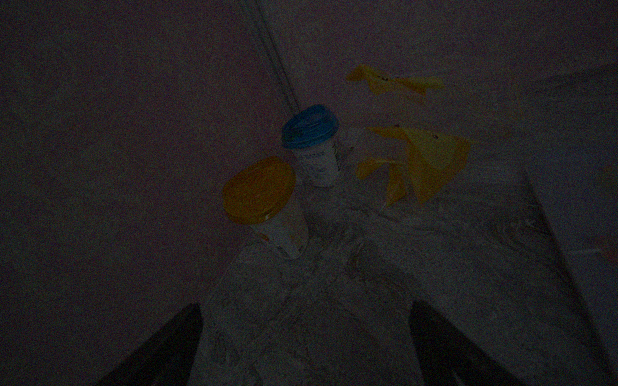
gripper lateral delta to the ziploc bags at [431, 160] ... 13.6 centimetres right
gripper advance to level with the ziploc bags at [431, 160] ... 16.2 centimetres
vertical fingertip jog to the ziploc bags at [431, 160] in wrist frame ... 0.8 centimetres up
